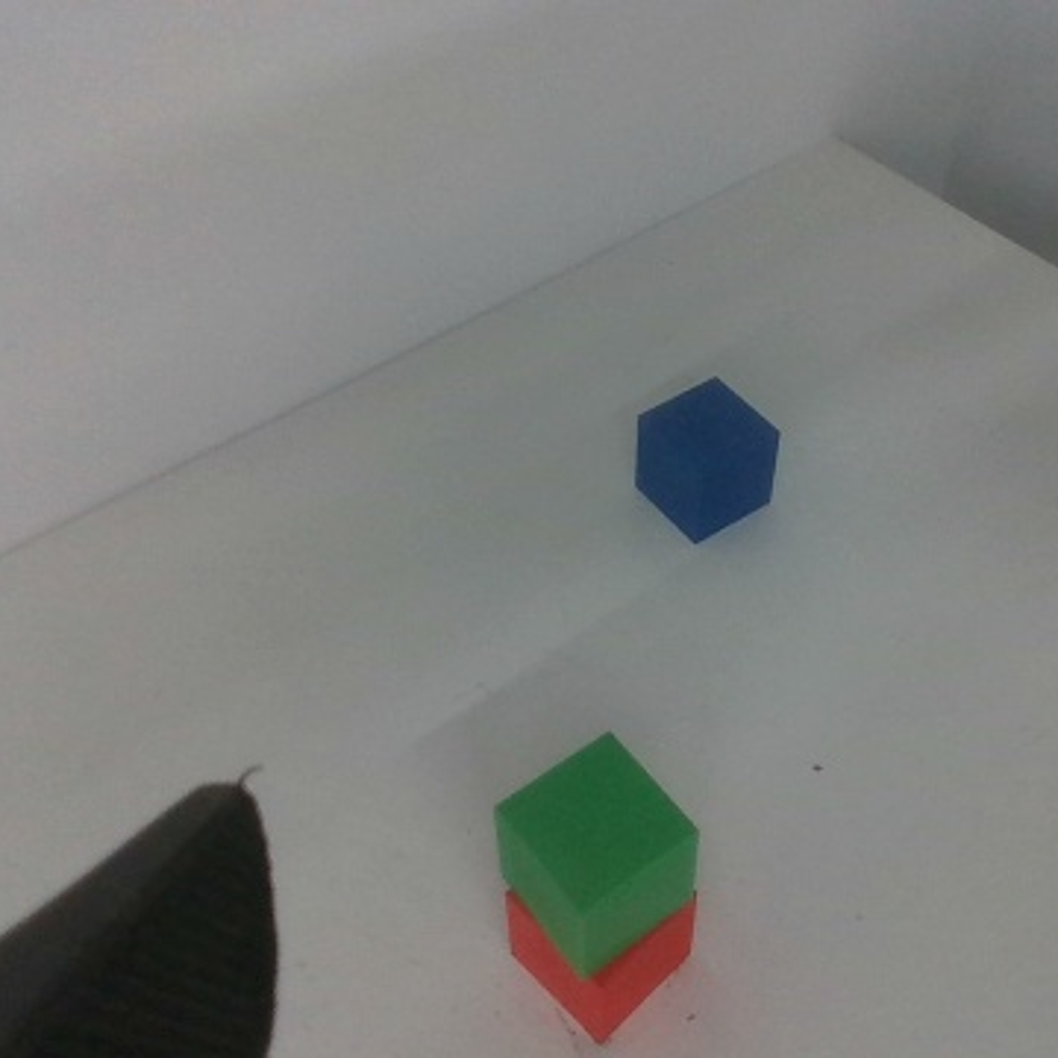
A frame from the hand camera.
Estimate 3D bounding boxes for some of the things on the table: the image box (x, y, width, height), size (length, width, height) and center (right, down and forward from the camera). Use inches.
1. blue cube: [635, 379, 144, 165]; [2.2, 2.1, 2.1]; [3.4, -1.1, 25.4] in

